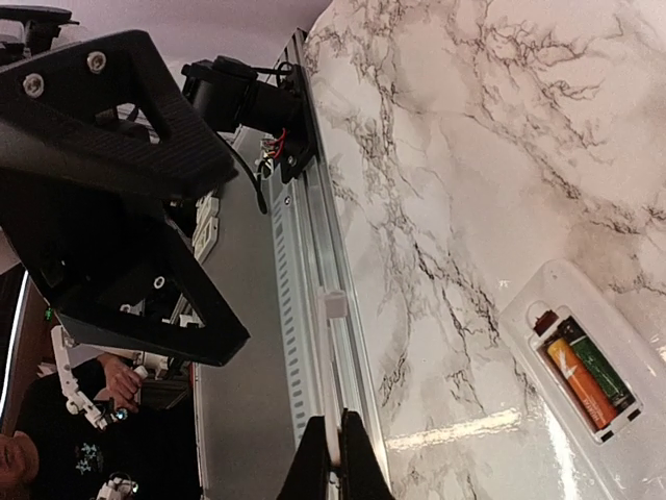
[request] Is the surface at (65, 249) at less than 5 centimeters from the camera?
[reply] nope
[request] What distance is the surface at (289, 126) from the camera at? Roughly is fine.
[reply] 43 centimeters
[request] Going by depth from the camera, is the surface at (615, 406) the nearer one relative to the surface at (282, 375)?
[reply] yep
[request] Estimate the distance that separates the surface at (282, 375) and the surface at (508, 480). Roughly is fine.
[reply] 26 centimeters
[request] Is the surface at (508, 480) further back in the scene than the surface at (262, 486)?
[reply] nope
